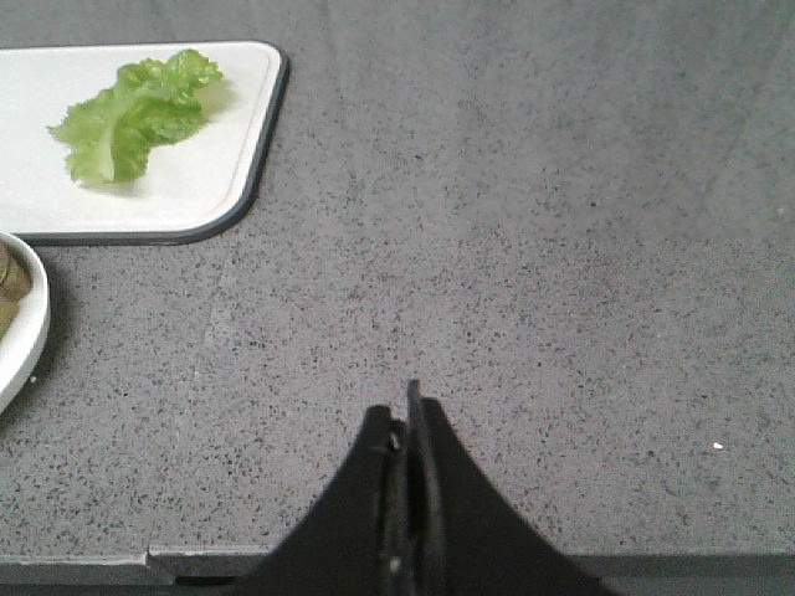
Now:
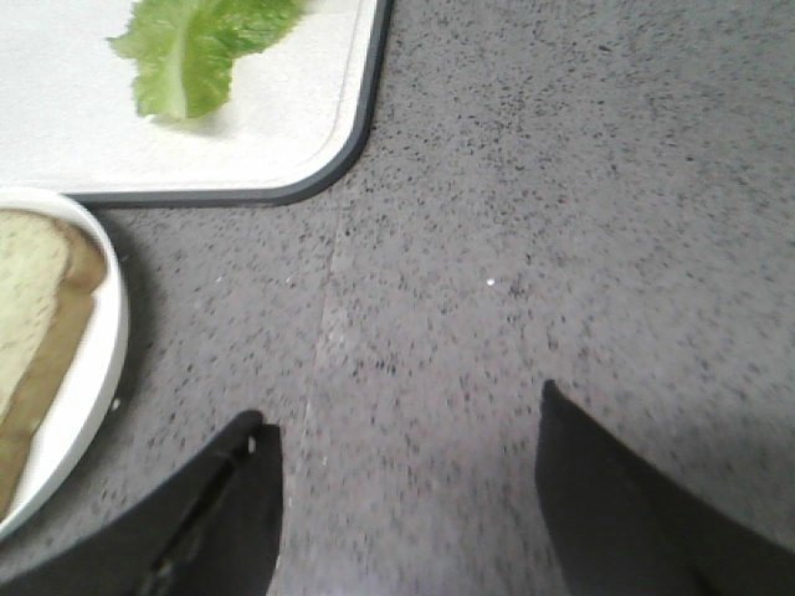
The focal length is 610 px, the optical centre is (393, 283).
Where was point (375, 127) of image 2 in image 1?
[259, 196]
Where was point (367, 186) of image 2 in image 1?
[250, 233]
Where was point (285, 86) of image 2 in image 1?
[192, 167]
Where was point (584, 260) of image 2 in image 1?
[398, 276]
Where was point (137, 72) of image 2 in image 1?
[71, 151]
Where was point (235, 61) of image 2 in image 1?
[152, 149]
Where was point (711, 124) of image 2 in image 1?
[479, 202]
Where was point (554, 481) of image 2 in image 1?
on the gripper
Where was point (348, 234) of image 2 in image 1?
[234, 262]
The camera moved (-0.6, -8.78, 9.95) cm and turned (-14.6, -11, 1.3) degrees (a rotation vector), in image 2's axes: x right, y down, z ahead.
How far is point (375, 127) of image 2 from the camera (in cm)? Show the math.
In image 1: (259, 196)
Lens distortion: small
Without the rotation = (259, 196) rotated by (14.6, 11, -1.3) degrees = (370, 34)
Parallax in y = 34 - 127 = -93 px
Pixels from centre = 34 - 283 = -249 px
Depth = (focal length * move down - pixels from centre * move ahead) / parallax = (610 * (-8.78) - (-249) * 9.95) / (-93) = (-5355.8 - (-2477.55)) / (-93) = -2878.25 / (-93) = 30.9 cm
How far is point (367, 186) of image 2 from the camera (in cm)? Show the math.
In image 1: (250, 233)
Lens distortion: small
Without the rotation = (250, 233) rotated by (14.6, 11, -1.3) degrees = (363, 75)
Parallax in y = 75 - 186 = -111 px
Pixels from centre = 75 - 283 = -208 px
Depth = (focal length * move down - pixels from centre * move ahead) / parallax = (610 * (-8.78) - (-208) * 9.95) / (-111) = (-5355.8 - (-2069.6)) / (-111) = -3286.2 / (-111) = 29.6 cm
